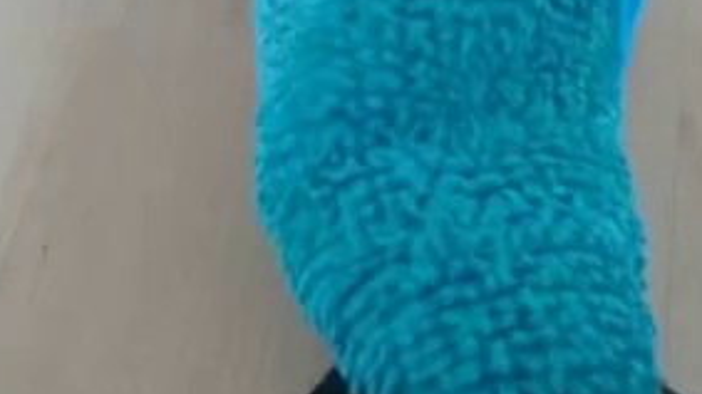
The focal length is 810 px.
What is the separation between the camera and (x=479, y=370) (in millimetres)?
73

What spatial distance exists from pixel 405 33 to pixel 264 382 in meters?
0.05

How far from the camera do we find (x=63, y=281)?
113mm

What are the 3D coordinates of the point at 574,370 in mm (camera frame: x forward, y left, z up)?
(72, -20, -16)

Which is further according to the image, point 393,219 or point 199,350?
point 199,350

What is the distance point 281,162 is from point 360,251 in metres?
0.02

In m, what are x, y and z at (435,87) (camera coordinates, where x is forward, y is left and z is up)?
(0.090, -0.010, 0.012)

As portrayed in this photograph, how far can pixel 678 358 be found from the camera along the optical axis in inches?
4.09

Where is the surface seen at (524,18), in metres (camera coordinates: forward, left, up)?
(0.094, -0.020, 0.021)

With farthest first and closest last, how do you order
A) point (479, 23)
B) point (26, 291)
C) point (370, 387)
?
point (26, 291) > point (479, 23) > point (370, 387)

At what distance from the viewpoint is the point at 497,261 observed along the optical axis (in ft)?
0.26

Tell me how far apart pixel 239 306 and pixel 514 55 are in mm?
50

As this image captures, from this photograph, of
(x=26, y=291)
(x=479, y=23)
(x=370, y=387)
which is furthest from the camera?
(x=26, y=291)

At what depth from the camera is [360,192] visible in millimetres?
86

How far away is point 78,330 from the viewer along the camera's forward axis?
0.364 ft

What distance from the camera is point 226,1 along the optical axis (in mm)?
129

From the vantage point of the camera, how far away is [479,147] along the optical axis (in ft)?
0.29

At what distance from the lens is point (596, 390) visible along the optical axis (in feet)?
0.23

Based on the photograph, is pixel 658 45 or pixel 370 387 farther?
pixel 658 45

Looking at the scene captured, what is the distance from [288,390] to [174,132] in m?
0.04

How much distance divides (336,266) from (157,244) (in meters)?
0.04

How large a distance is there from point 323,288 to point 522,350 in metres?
0.02
